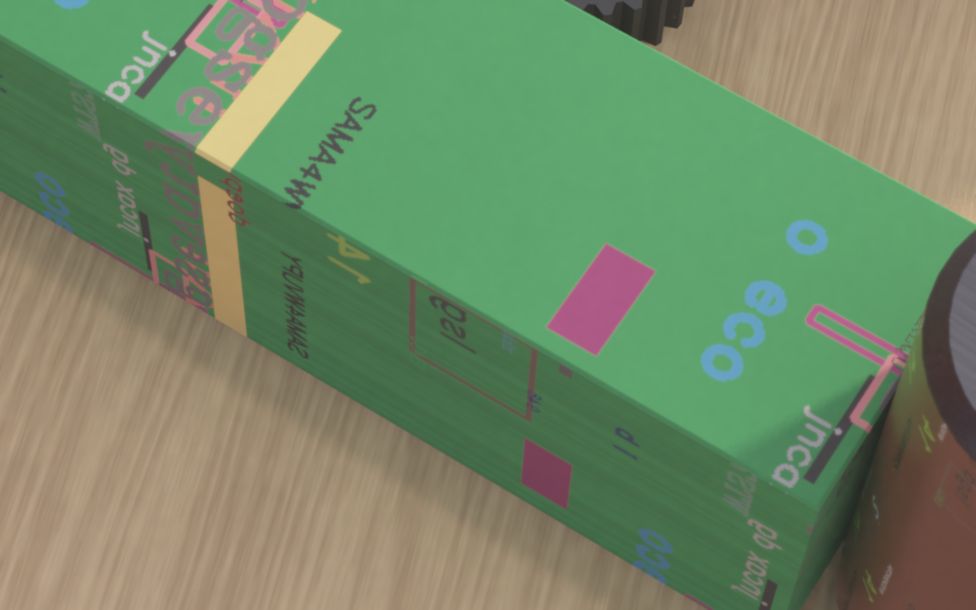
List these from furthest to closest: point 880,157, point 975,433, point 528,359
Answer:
point 880,157 > point 528,359 > point 975,433

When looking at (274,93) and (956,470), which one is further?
(274,93)

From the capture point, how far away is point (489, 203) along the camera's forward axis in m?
0.57

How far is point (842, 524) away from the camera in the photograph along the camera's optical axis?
1.956 feet

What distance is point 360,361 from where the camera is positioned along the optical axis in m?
0.61

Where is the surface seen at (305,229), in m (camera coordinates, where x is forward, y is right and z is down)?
(0.573, -0.037, -0.015)

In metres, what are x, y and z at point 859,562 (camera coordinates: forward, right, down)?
(0.578, 0.075, 0.052)

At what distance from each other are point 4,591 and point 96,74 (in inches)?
4.43

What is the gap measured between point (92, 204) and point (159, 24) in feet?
0.18

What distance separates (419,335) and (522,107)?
5.1cm

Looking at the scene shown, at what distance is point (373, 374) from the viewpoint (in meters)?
0.61

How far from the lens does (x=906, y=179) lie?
660mm

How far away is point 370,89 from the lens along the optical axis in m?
0.58

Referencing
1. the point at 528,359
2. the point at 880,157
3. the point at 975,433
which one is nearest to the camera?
the point at 975,433

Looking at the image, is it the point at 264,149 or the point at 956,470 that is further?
the point at 264,149

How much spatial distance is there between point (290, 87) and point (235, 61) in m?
0.01

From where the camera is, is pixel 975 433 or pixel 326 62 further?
pixel 326 62

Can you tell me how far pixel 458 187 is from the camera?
571 mm

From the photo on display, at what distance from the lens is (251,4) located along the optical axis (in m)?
0.59

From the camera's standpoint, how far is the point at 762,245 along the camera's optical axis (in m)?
0.57

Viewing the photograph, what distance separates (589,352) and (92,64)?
119 mm

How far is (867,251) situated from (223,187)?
0.13 metres

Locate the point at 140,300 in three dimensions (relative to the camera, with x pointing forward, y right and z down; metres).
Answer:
(0.640, -0.078, -0.001)
